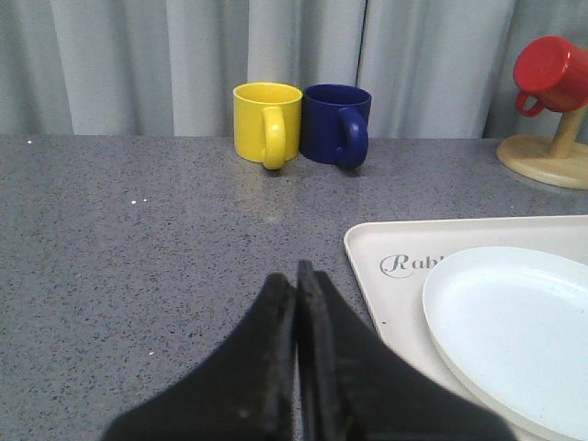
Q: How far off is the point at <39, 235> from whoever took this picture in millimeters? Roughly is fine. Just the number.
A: 423
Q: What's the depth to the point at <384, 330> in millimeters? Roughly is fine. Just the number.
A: 338
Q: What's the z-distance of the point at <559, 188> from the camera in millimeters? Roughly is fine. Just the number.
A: 552
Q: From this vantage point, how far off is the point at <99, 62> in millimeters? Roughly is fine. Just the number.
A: 586
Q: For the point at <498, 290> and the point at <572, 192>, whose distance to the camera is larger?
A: point at <572, 192>
